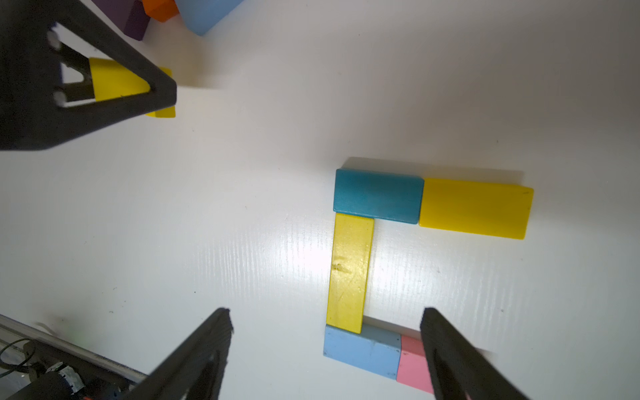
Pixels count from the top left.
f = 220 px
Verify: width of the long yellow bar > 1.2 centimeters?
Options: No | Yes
Yes
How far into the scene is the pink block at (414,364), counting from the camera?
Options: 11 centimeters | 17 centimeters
17 centimeters
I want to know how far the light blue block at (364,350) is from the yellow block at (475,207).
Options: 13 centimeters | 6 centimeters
13 centimeters
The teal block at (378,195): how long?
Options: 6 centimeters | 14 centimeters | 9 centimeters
6 centimeters
